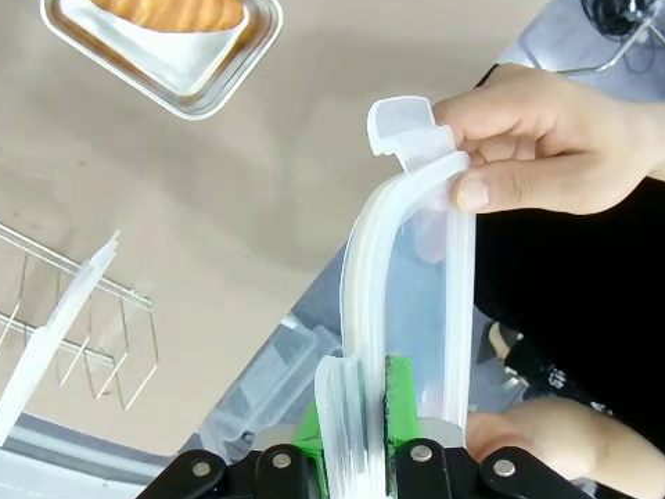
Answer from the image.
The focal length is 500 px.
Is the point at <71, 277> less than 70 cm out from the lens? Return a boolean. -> true
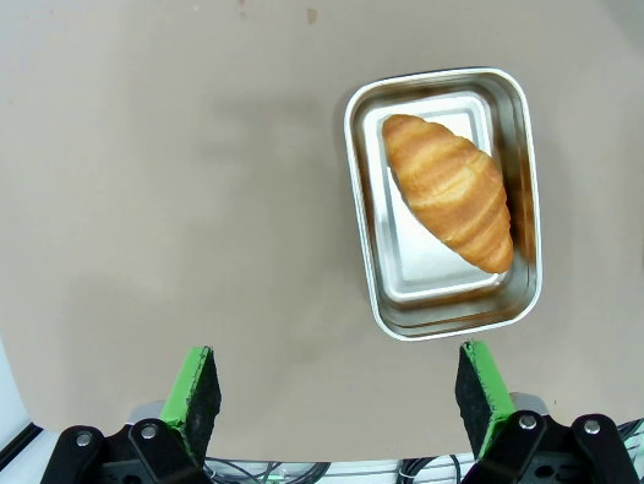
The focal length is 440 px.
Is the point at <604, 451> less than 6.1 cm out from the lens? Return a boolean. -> false
